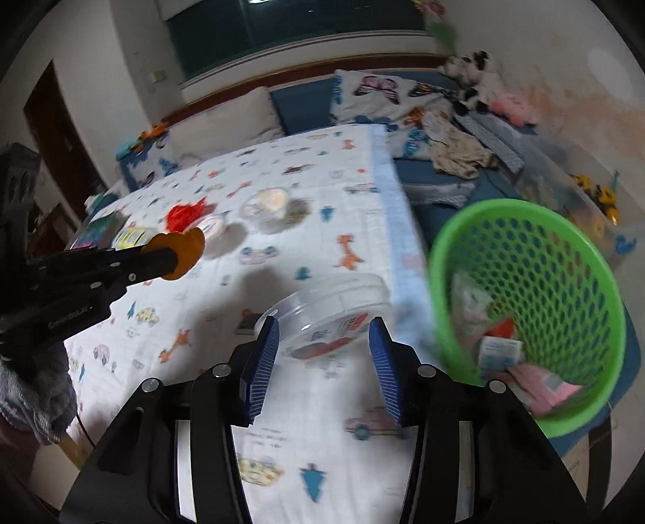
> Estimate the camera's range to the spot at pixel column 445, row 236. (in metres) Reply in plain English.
In camera coordinates, the spot at pixel column 445, row 236 has a depth of 0.230 m.
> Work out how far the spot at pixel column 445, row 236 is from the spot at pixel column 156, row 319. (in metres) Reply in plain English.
The direct distance between the spot at pixel column 445, row 236 and the spot at pixel column 156, row 319 works out to 0.348 m.
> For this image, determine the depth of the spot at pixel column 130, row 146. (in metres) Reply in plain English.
Seen from the camera, the spot at pixel column 130, row 146 lies at a depth of 1.191 m.
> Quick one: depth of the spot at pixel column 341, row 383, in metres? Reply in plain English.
The camera sees the spot at pixel column 341, row 383 at a depth of 0.175 m.
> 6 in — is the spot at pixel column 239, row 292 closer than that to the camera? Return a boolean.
false
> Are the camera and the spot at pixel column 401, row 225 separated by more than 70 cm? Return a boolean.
false
